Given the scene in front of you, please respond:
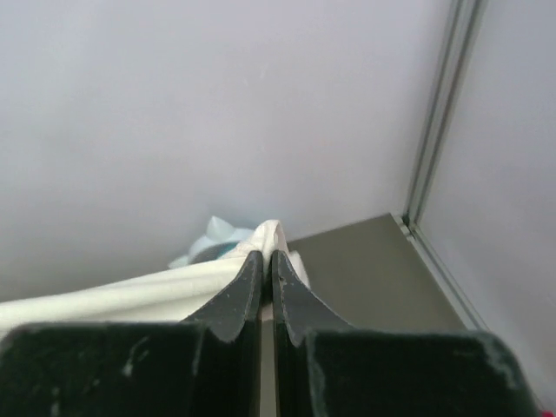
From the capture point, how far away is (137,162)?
1.651 feet

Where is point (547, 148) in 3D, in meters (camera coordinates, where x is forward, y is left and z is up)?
(0.399, -0.320, 0.075)

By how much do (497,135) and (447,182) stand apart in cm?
15.4

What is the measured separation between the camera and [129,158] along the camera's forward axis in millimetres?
495

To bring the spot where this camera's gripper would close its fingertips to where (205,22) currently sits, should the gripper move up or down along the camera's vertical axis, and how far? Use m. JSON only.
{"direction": "up", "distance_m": 0.240}

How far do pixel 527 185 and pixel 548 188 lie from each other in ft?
0.101

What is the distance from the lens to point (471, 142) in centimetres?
52.4

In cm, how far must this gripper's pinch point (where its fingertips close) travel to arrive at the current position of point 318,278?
54.1

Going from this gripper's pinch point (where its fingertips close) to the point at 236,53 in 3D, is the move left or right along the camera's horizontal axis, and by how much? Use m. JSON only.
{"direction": "left", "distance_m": 0.048}

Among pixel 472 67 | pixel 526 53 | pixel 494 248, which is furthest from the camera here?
pixel 494 248

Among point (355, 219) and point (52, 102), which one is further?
point (355, 219)

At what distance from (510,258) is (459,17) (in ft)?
1.155

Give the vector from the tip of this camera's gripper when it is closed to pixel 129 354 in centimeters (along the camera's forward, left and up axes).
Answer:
(-11.8, 1.0, 0.7)

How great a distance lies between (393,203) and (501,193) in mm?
258

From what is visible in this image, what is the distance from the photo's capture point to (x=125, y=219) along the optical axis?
57.5cm

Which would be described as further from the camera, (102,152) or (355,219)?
(355,219)

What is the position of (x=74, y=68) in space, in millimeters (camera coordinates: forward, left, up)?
(391, 237, 166)

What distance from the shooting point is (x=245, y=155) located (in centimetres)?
54.4

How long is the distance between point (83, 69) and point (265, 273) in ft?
1.324

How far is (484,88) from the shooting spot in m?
0.466

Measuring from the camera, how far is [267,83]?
1.529ft

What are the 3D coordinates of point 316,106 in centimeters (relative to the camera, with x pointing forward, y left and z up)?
(51.2, -5.8, 15.8)

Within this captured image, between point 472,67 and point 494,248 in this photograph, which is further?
point 494,248

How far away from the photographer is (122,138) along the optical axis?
1.541 feet

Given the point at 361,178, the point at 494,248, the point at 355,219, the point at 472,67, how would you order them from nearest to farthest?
the point at 472,67 → the point at 494,248 → the point at 361,178 → the point at 355,219

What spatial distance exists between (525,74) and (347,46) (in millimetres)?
217

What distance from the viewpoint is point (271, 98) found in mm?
484
